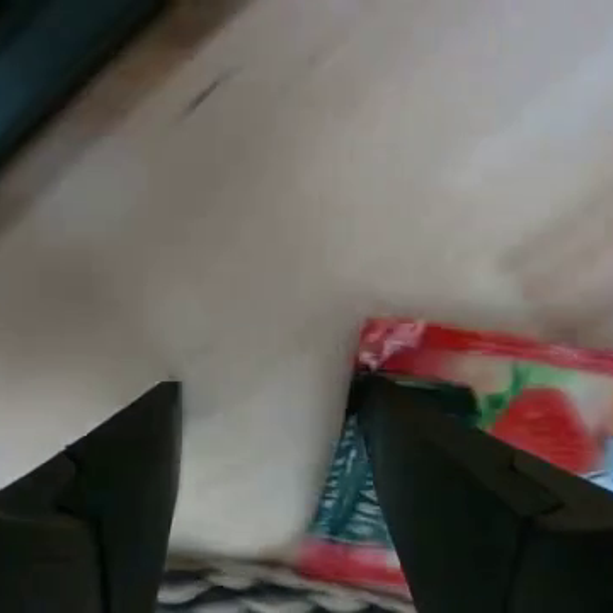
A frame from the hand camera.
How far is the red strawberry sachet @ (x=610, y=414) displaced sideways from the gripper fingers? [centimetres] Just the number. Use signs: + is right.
6.8
